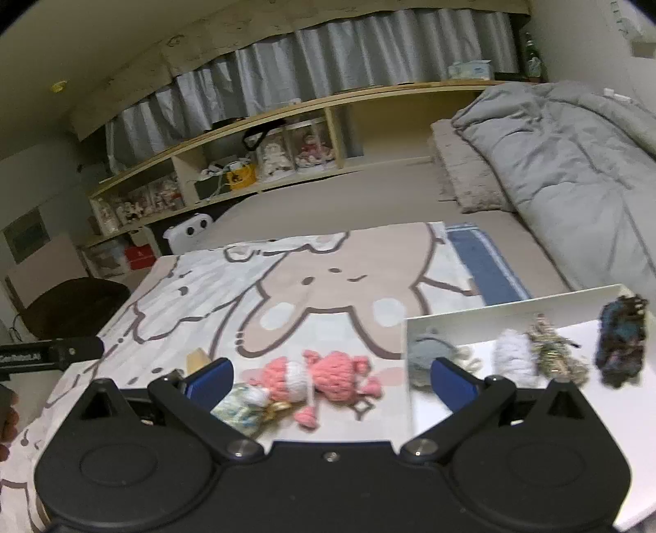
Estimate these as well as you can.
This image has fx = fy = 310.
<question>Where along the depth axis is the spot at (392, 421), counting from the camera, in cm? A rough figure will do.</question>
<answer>roughly 28 cm</answer>
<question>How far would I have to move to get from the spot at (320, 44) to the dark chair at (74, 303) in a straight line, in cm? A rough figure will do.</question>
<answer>roughly 153 cm</answer>
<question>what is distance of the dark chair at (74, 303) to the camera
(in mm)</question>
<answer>roughly 883 mm</answer>
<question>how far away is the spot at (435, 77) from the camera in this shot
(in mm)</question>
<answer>roughly 1085 mm</answer>
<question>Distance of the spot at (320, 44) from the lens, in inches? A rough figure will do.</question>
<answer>roughly 42 in</answer>
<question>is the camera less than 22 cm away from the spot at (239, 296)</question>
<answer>no</answer>
